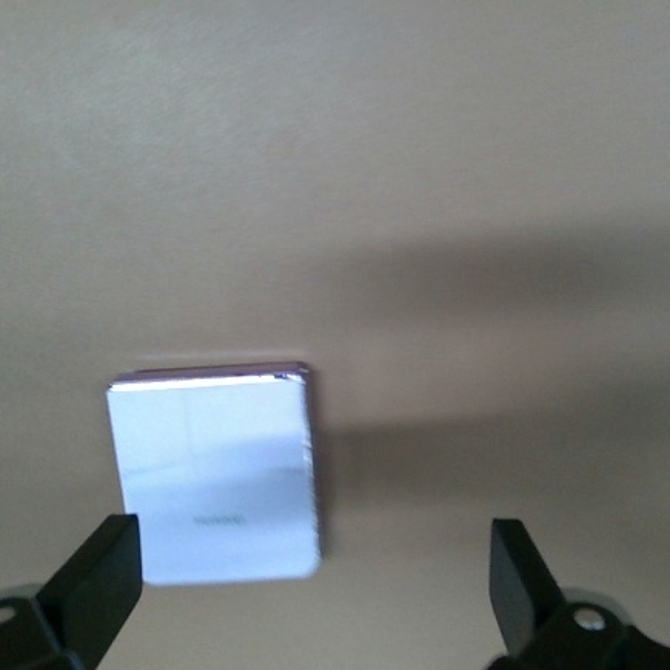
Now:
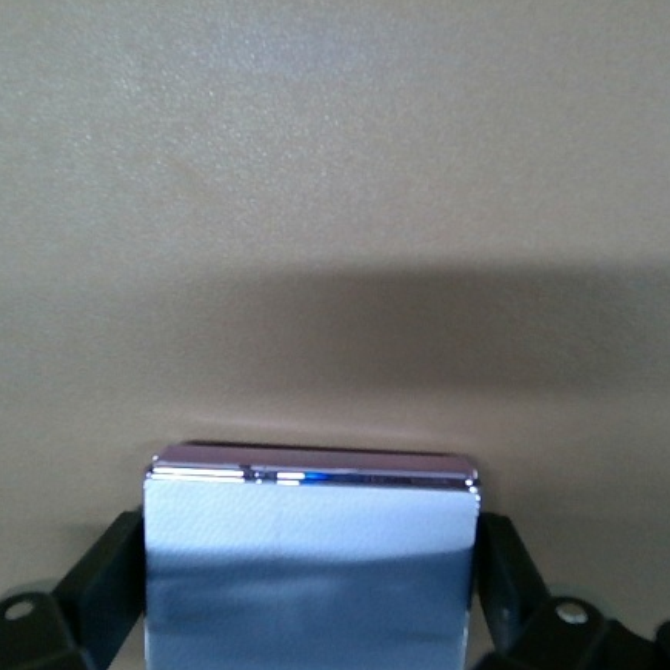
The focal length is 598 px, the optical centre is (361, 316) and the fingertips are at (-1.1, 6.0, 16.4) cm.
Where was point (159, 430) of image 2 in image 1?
[117, 366]
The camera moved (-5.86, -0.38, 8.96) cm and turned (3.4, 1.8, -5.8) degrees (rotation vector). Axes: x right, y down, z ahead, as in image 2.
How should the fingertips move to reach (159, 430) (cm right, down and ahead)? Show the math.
Match in image 1: (117, 366)
Lens distortion: small
Corrected for the turn = (117, 366) rotated by (-3.4, -1.8, 5.8) degrees = (88, 376)
Shift in x = 88 - 159 = -71 px
Pixels from centre = 88 - 361 = -273 px
Depth = (focal length * move right - pixels from centre * move ahead) / shift = (598 * (-5.86) - (-273) * 8.96) / (-71) = (-3504.28 - (-2446.08)) / (-71) = -1058.2 / (-71) = 14.9 cm
Right of the camera = (x - centre x) * depth / focal length = (159 - 361) * 14.9 / 598 = -5.0 cm
Down from the camera = (y - centre y) * depth / focal length = (430 - 316) * 14.9 / 598 = 2.8 cm
Offset = (right, down, depth) - fingertips = (-5.0, 2.8, 14.9) - (-1.1, 6.0, 16.4) = (-3.9, -3.2, -1.5) cm
If I closed now, would that point be between the fingertips? no
